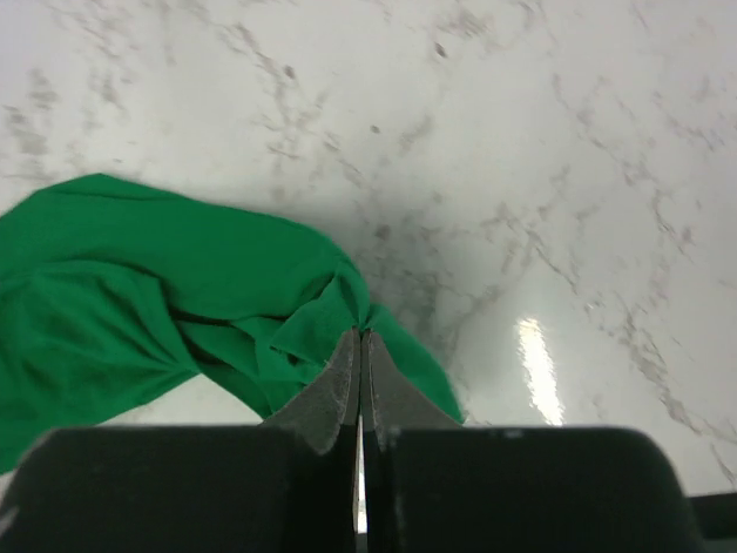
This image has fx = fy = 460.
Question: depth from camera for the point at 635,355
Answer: ~12.5 in

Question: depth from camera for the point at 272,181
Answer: ~15.3 in

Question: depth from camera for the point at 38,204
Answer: ~17.0 in

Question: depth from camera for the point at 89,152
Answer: ~17.2 in

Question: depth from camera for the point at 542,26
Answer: ~13.6 in

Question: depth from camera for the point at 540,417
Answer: ~12.9 in

